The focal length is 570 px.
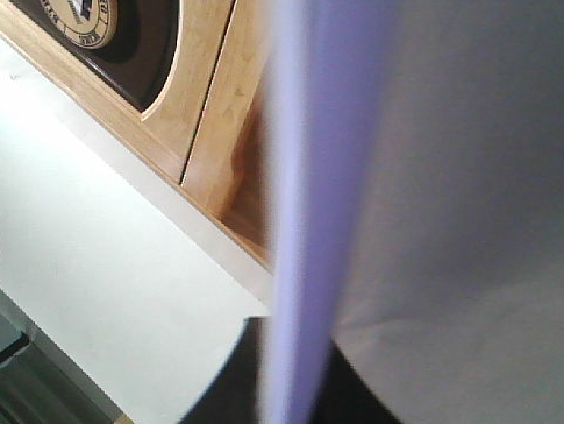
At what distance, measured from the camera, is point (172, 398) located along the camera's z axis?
1309 mm

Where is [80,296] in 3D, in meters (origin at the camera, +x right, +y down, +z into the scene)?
(-0.463, 0.195, 1.326)

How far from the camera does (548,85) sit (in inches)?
11.27

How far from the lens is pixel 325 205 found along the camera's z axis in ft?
0.758

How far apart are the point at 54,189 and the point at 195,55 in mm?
557

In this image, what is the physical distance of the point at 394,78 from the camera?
0.996ft

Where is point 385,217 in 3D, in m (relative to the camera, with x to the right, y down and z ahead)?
(0.066, 0.003, 0.364)

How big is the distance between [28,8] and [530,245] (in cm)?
79.1

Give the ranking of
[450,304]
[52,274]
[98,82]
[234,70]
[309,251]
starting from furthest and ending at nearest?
[52,274], [98,82], [234,70], [450,304], [309,251]

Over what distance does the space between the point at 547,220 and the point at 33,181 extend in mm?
1051

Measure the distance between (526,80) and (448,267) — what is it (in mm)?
125

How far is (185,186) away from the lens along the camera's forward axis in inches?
33.27

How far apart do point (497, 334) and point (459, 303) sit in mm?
34

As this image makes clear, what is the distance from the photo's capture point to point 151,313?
3.725 ft

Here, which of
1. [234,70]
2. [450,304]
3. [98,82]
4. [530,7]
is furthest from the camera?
[98,82]

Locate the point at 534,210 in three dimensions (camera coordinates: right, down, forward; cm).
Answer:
(13.9, -0.1, 31.7)

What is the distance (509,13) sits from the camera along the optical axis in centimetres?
28.4

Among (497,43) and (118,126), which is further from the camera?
(118,126)

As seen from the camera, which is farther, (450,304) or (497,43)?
(450,304)

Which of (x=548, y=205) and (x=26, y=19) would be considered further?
(x=26, y=19)

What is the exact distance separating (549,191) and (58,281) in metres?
1.255

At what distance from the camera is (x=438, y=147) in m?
0.330

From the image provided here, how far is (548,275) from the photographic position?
1.102ft
